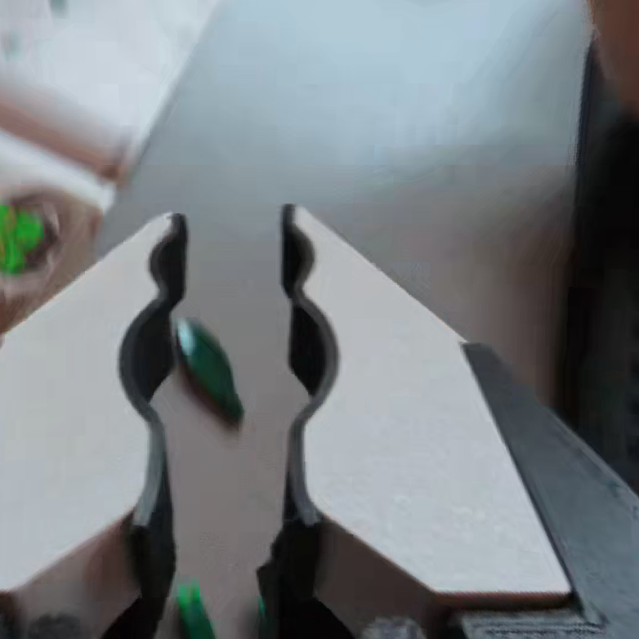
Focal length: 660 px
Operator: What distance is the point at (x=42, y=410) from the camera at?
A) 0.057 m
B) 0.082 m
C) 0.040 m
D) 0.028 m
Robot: B)
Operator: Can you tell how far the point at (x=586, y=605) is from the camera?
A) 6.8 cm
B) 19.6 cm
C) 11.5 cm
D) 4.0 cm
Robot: A)
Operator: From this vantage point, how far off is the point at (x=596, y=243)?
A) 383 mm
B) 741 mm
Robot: A)
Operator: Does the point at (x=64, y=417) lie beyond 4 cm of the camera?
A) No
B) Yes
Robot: B)
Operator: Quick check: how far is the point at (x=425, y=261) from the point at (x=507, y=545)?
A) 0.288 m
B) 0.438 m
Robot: A)
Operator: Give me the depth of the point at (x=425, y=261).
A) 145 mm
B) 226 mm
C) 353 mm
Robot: C)
